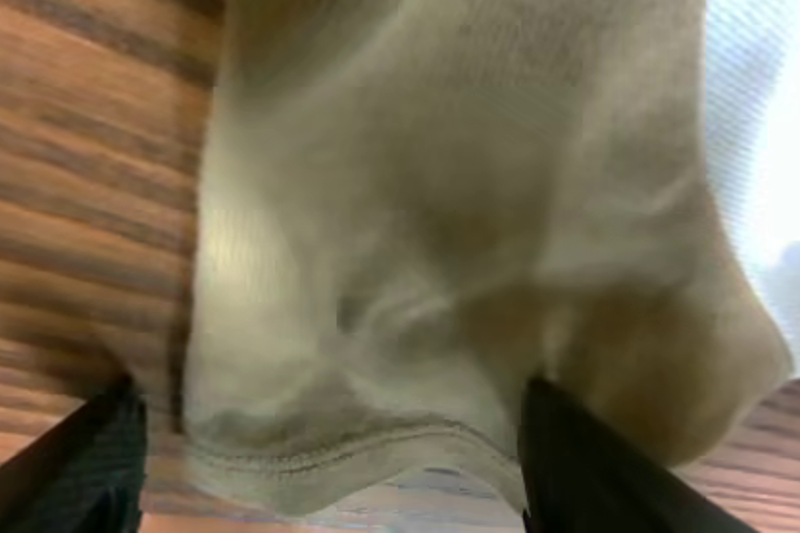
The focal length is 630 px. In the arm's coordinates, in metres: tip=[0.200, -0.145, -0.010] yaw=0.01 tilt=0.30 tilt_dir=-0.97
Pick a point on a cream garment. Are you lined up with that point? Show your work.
Cream garment: at (462, 237)
Where the gripper would land: (327, 382)
Offset right in the picture ~ 0.018 m
Offset up in the picture ~ 0.029 m
Picture right, in the arm's axes = (cos(yaw), sin(yaw)) = (cos(0.01), sin(0.01)) = (1.000, 0.010)
Picture up, in the arm's axes = (-sin(yaw), cos(yaw)) = (-0.010, 1.000)
Move = offset right * picture right + offset up * picture up = 0.018 * (1.000, 0.010) + 0.029 * (-0.010, 1.000) = (0.018, 0.029) m
New position = tip + move = (0.200, -0.145) + (0.018, 0.029) = (0.218, -0.116) m
Length of the move = sqrt(0.018**2 + 0.029**2) = 0.034 m
Lined up (within 0.02 m)? 0.034 >= 0.02, so no
